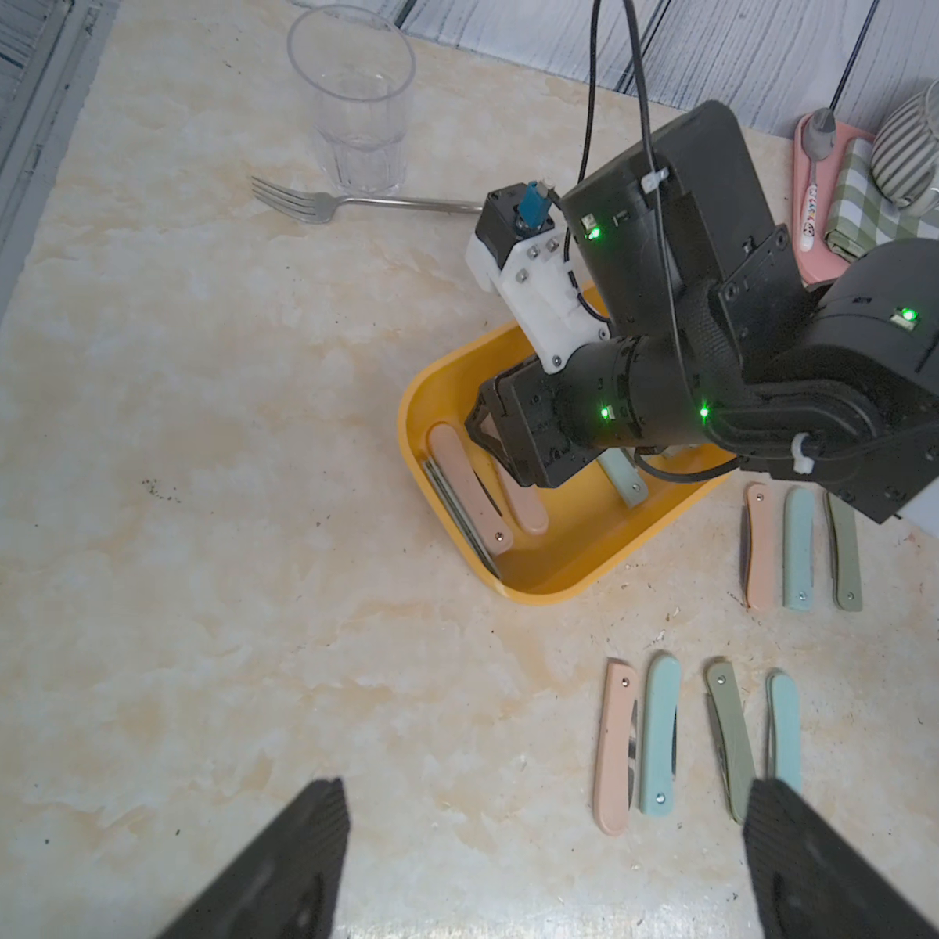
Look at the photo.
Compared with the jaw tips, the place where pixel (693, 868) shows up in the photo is lower.
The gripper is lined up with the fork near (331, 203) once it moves 0.154 meters left and 0.088 meters up.
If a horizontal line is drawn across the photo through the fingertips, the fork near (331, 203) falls above it.
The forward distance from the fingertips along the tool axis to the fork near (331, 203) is 0.406 meters.
